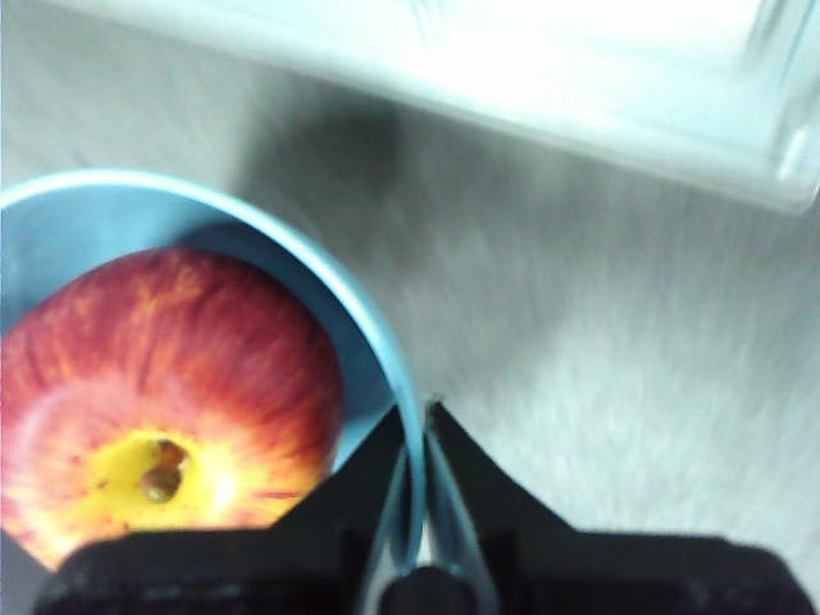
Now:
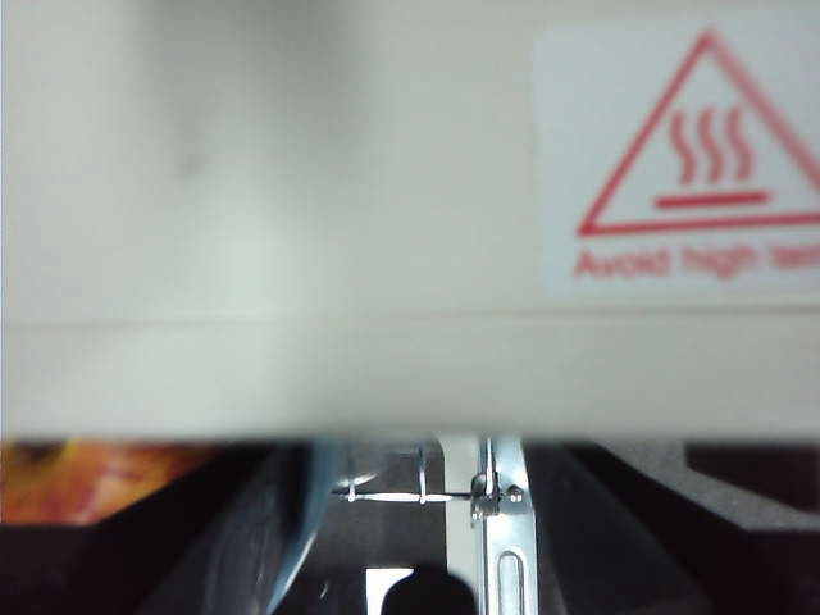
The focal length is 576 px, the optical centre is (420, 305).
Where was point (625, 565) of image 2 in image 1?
on the gripper
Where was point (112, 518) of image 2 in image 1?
on the gripper
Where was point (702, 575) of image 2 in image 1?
on the gripper
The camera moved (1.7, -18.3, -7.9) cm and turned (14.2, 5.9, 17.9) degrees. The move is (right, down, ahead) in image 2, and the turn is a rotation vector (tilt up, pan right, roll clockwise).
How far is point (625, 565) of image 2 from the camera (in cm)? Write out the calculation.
Same point in image 1: it moves with the camera, so can't triangulate
Estimated depth: about 8.5 cm
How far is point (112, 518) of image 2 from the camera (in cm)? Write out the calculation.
Same point in image 1: it moves with the camera, so can't triangulate
Estimated depth: about 7.8 cm
